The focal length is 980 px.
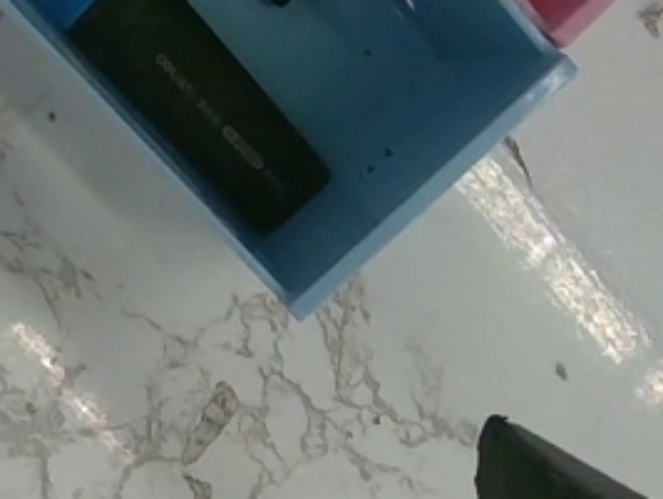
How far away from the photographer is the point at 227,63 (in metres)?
0.25

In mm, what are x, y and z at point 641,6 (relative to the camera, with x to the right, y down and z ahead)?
(84, -66, 287)

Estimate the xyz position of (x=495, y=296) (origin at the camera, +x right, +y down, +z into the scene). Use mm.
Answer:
(47, 14, 291)

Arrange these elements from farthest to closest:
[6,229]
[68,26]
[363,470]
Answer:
[363,470] > [6,229] > [68,26]

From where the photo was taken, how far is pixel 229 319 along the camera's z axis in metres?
0.28

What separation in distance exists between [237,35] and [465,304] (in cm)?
10.0

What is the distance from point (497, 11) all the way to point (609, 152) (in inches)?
3.95

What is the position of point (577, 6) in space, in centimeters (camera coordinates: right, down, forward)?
(4.8, -4.8, 20.5)

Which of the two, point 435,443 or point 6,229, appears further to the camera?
point 435,443

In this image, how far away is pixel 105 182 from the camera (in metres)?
0.26

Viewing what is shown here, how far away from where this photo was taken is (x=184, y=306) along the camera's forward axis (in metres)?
0.27

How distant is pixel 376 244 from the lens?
20.1cm

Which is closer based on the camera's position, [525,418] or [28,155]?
[28,155]

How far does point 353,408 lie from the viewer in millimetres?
287

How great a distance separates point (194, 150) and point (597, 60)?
117 mm

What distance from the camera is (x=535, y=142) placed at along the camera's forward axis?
0.29 metres

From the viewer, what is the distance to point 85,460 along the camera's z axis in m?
0.27

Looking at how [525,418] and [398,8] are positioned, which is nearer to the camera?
[398,8]

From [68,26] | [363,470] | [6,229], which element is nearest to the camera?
[68,26]

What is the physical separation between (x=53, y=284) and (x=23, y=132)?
0.137ft

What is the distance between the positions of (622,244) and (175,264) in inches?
5.13

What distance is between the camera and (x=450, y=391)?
0.961ft

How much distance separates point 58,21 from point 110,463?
124mm
